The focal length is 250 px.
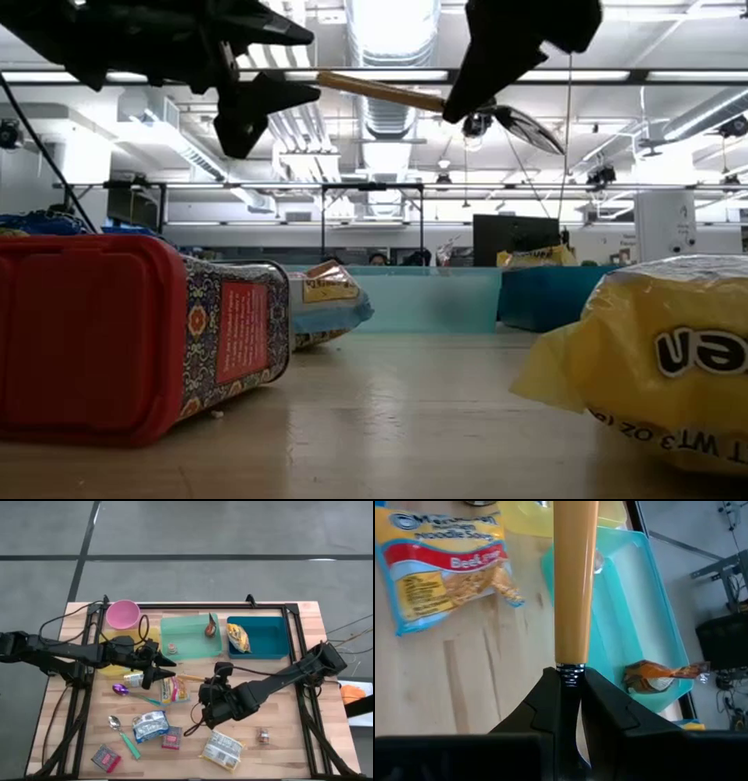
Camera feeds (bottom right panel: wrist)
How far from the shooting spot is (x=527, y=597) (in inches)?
12.45

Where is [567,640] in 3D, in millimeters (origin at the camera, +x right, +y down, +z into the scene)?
(2, 0, 101)

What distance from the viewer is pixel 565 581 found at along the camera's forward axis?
0.099 metres

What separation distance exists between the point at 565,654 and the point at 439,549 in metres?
0.169

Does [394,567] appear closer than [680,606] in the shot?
Yes

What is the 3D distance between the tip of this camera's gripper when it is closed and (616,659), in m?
0.301

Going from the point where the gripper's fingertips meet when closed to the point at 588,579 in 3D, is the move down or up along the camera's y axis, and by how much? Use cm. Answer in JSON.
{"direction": "up", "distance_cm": 4.2}

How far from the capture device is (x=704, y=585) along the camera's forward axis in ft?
10.274

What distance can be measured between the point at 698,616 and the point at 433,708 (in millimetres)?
3073

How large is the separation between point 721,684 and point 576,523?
3.162 meters

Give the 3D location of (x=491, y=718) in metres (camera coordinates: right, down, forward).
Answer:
(-0.071, 0.078, 0.254)

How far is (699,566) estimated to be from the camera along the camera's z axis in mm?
3178

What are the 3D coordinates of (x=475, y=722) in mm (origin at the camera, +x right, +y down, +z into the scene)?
(-84, 80, 243)

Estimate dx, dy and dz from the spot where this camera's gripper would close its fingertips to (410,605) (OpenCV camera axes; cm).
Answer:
(-12.2, -4.5, 8.1)

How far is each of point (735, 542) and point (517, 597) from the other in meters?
5.142

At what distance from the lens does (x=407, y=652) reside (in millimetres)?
218

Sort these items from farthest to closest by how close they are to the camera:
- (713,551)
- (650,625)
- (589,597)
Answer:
1. (713,551)
2. (650,625)
3. (589,597)

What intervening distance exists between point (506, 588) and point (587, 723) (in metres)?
0.168

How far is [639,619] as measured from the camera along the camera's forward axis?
0.450 m

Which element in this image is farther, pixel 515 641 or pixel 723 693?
pixel 723 693

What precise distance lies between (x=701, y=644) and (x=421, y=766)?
9.823 ft

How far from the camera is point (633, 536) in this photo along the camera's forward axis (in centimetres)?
40.1

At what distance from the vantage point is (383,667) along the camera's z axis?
0.204 metres

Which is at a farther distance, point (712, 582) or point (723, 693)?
point (712, 582)

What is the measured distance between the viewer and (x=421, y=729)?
0.213 meters

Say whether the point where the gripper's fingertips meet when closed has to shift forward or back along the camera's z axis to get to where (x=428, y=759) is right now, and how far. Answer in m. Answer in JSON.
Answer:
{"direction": "back", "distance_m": 0.074}

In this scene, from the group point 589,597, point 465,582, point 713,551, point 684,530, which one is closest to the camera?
point 589,597
